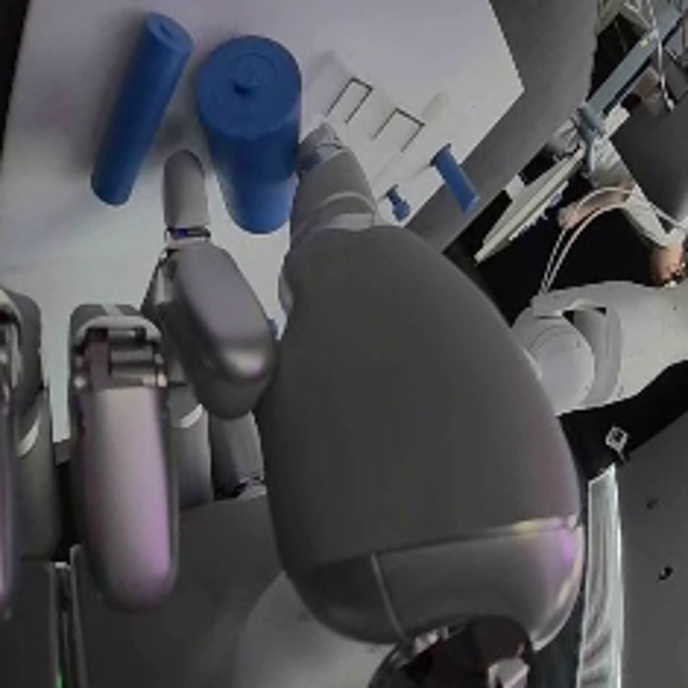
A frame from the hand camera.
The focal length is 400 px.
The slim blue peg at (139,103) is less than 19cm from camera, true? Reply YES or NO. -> YES
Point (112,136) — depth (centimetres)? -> 9.2cm
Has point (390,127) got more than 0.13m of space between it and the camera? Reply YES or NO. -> YES
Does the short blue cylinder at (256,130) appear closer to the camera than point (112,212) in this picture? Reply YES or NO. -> YES
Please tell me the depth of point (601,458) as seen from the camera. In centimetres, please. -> 276.7cm
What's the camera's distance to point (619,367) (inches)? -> 15.3in
